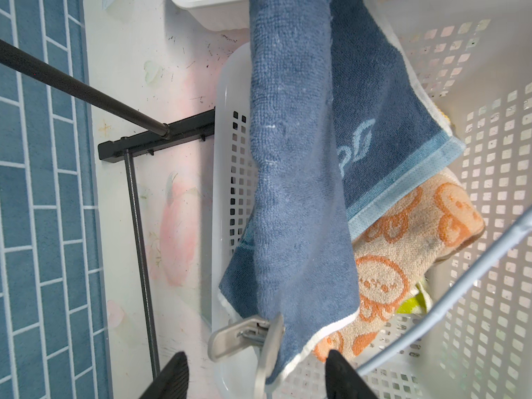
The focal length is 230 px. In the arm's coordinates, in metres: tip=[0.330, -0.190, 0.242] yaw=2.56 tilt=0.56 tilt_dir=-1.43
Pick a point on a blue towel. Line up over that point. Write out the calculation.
Blue towel: at (292, 179)
Spot straight below the gripper: (322, 252)
Error right in the picture ≈ 0.008 m, ignoring height (the point only appears left of the landing spot because of the viewpoint)
Error up in the picture ≈ 0.068 m
Picture right, in the arm's axes = (cos(yaw), sin(yaw)) = (cos(2.56), sin(2.56)) = (-0.836, 0.549)
Picture up, in the arm's axes = (-sin(yaw), cos(yaw)) = (-0.549, -0.836)
Move = error right × picture right + error up × picture up = 0.008 × (-0.836, 0.549) + 0.068 × (-0.549, -0.836) = (-0.044, -0.052) m
Goal = tip + move = (0.330, -0.190) + (-0.044, -0.052) = (0.286, -0.242) m
Length of the move = √((-0.044)² + (-0.052)²) = 0.068 m
Lined up to begin with (within 0.02 m)? 0.068 ≥ 0.02, so no
